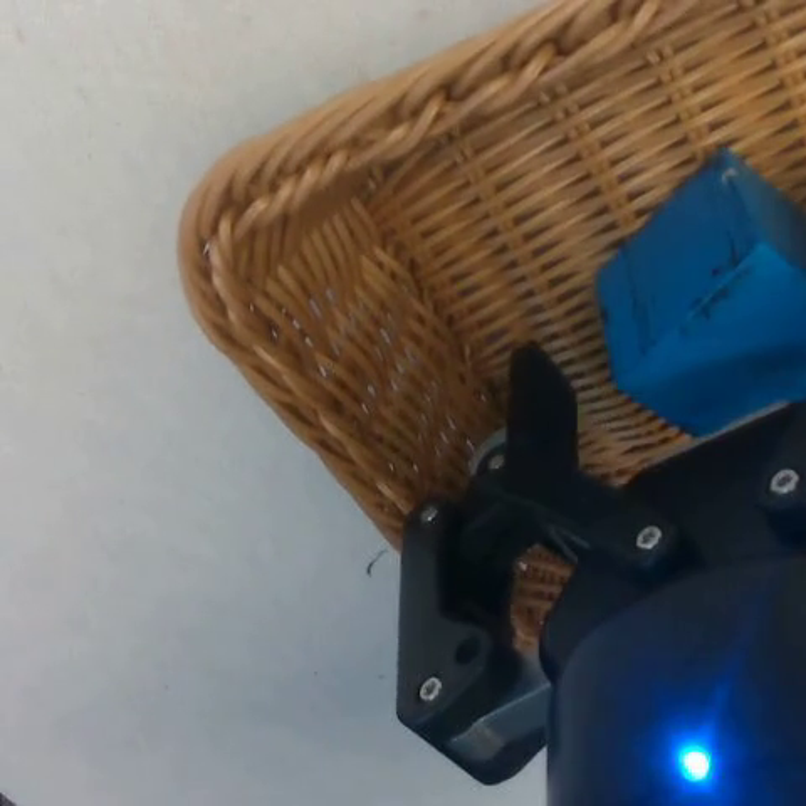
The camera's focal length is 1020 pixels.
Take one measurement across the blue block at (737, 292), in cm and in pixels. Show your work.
Actual size ≈ 6.3 cm
Edges: (641, 404), (805, 215)
Size in pixels = √((805 - 641)² + (404 - 215)²) = 250 px
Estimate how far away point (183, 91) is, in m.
0.27
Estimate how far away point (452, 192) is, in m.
0.27
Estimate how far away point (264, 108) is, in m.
0.27
